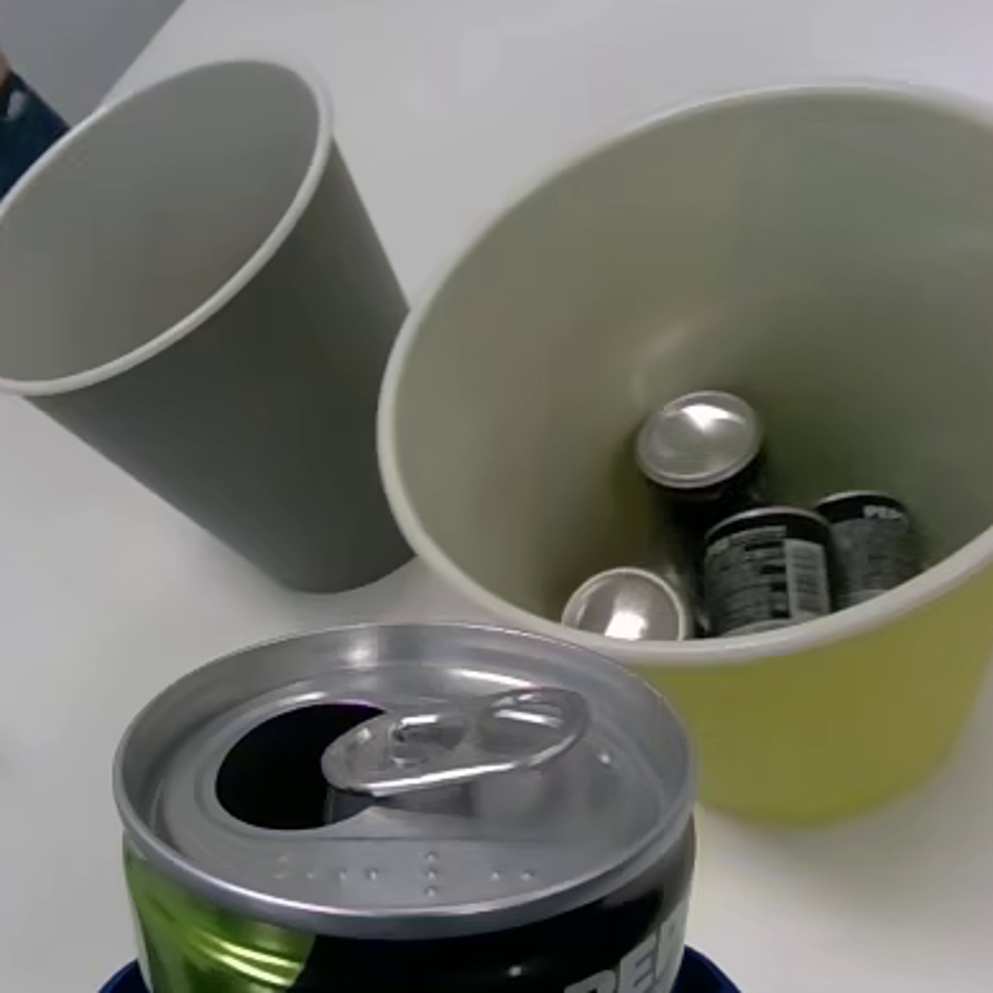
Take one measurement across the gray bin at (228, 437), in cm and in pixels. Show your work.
Physical size ≈ 17.5 cm
Edge pixels: (136, 479), (349, 172)
Size in pixels = √((349 - 136)² + (479 - 172)²) = 374 px
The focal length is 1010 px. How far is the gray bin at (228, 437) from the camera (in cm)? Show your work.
Depth = focal length × physical size / size in pixels = 1010 × 17.5 / 374 = 47.3 cm
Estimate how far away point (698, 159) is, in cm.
34.5
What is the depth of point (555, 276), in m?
0.37
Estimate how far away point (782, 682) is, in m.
0.26
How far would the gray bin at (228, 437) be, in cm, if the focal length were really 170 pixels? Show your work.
Depth = focal length × physical size / size in pixels = 170 × 17.5 / 374 = 8.0 cm
